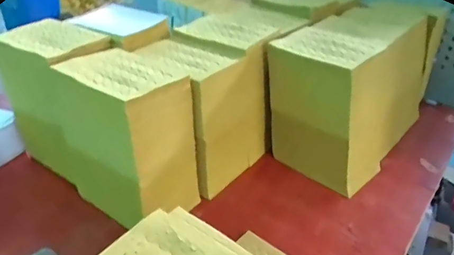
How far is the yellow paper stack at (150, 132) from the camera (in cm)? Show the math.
Opposite edges: (100, 51), (193, 207)
Actual size ≈ 27.6 cm
Apparent size = √((193 − 100)² + (207 − 51)²) = 182 px
Focal length ≈ 420 px
Depth = focal length × actual size / apparent size = 420 × 27.6 / 182 = 63.7 cm
